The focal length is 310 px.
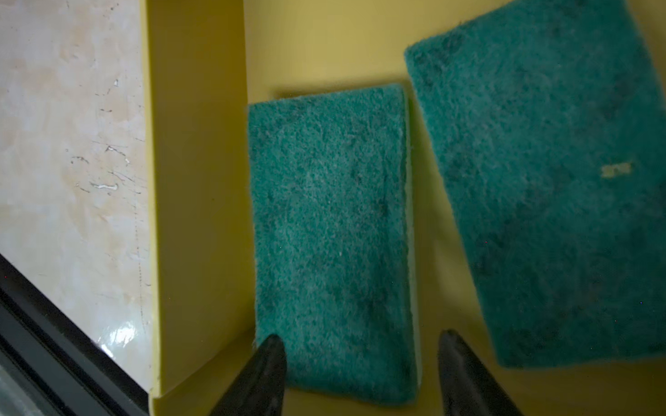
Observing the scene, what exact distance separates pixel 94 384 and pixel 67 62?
0.211m

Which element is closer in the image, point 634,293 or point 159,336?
point 634,293

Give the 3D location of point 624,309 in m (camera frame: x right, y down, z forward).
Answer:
(0.087, 0.028, 0.086)

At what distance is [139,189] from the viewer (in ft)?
0.688

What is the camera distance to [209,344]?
0.144 metres

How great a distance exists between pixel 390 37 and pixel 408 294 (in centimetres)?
10.4

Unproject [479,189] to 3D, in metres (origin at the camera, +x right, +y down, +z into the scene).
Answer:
(0.050, -0.006, 0.100)

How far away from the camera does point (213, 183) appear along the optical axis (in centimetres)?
14.4

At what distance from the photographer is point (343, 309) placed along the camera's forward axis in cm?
12.3

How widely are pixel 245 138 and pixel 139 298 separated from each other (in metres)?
0.128

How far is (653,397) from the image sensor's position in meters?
0.104

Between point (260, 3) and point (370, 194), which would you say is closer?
point (370, 194)

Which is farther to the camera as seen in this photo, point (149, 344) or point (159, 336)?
point (149, 344)

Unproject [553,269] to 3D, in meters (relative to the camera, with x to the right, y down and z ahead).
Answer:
(0.071, 0.018, 0.093)

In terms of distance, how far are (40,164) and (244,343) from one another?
0.716 ft

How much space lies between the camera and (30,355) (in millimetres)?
261

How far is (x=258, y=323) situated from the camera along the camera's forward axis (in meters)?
0.136

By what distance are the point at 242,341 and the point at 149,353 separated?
0.299ft

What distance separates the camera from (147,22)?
0.113m

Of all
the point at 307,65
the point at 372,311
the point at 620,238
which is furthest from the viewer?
the point at 307,65

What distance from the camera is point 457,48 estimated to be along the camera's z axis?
98 mm

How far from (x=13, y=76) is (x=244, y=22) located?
0.753ft

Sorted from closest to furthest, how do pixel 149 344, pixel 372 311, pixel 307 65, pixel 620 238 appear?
pixel 620 238
pixel 372 311
pixel 307 65
pixel 149 344
